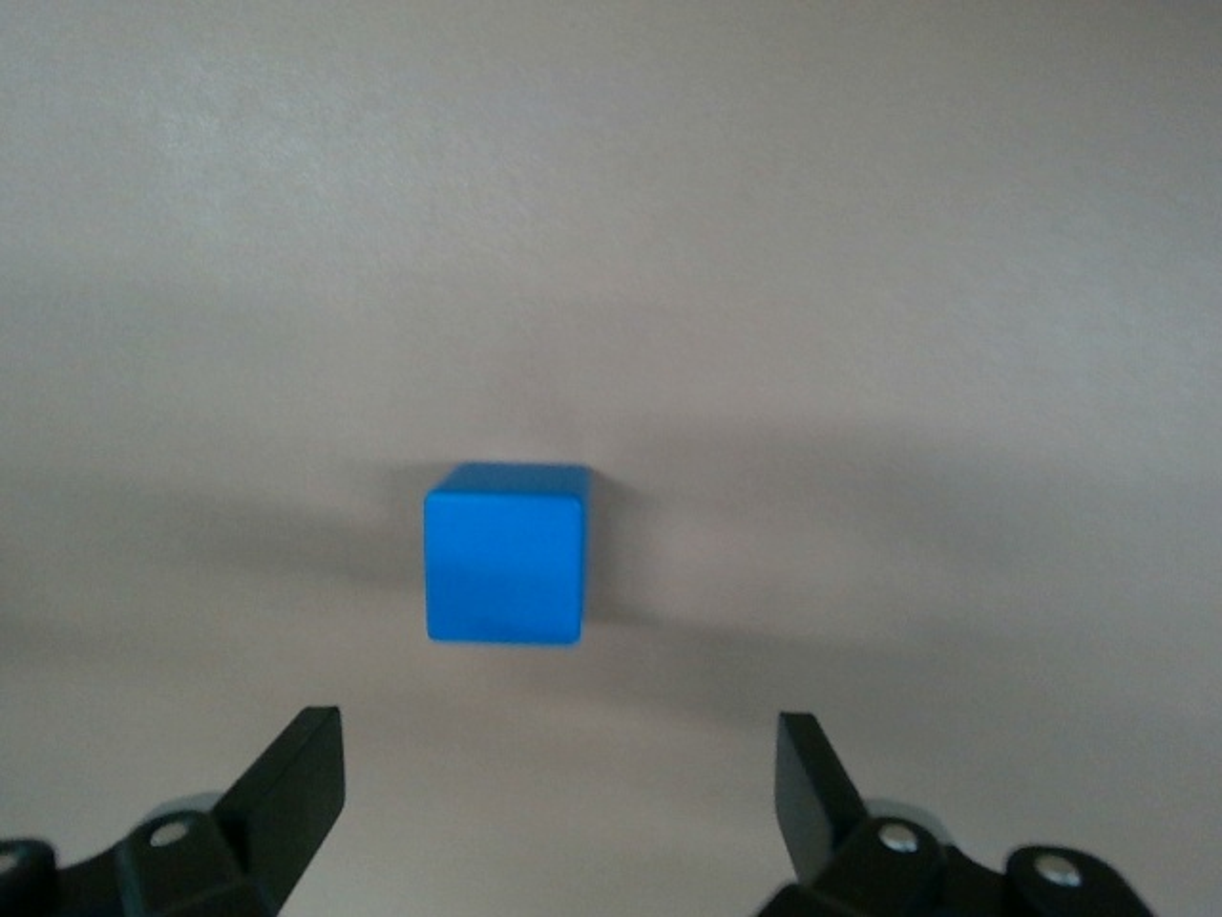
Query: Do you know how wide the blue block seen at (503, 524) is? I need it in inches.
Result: 1.9
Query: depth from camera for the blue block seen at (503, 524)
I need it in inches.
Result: 8.7
